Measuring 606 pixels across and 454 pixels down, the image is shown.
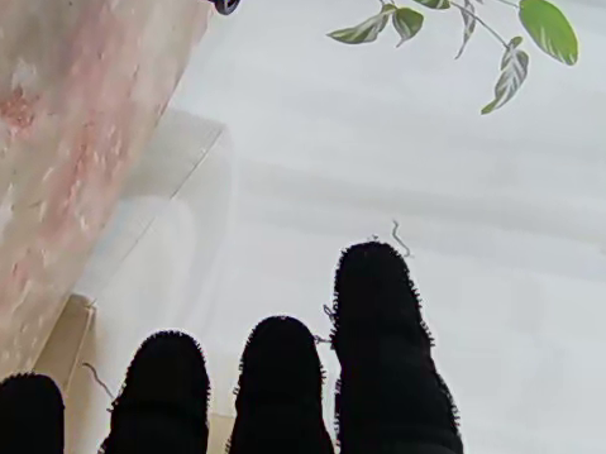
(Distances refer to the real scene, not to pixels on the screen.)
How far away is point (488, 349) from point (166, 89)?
0.41 metres

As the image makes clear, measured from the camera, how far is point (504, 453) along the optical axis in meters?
0.61

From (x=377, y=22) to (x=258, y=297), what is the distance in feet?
1.45

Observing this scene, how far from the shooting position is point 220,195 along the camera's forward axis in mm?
699

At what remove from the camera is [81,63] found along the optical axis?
0.45 m

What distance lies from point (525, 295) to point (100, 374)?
1.394ft

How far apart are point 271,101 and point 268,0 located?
0.17 metres

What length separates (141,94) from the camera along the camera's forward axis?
61.1 cm

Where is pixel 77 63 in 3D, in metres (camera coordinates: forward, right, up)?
(0.441, -0.147, 0.106)

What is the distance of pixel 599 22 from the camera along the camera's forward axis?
3.274ft

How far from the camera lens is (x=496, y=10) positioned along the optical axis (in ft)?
3.17

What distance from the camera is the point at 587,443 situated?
2.081 feet

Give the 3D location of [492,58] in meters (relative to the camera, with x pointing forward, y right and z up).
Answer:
(0.909, 0.247, 0.221)

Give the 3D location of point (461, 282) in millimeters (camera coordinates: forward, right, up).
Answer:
(711, 159, -56)

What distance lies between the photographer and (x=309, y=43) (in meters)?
0.85

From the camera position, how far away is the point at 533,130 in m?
0.85

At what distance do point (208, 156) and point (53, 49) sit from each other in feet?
1.07

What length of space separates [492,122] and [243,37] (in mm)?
320
